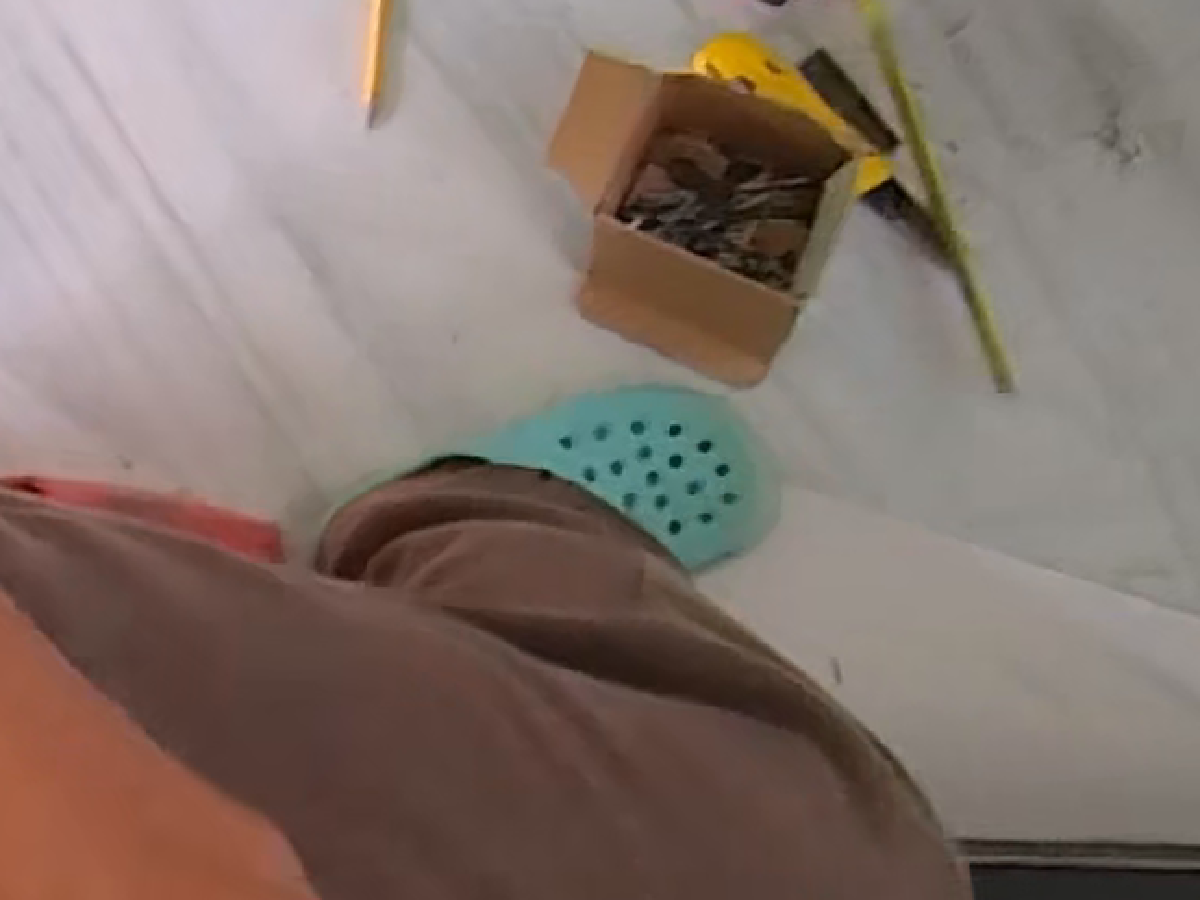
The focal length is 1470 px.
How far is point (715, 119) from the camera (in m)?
0.755
